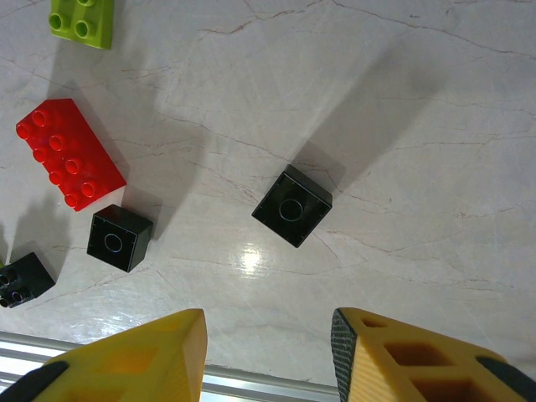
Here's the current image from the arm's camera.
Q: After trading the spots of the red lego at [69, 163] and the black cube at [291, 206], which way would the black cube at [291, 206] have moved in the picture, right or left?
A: left
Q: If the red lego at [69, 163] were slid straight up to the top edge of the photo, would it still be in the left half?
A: yes
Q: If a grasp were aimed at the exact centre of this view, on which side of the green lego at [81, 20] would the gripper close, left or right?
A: right
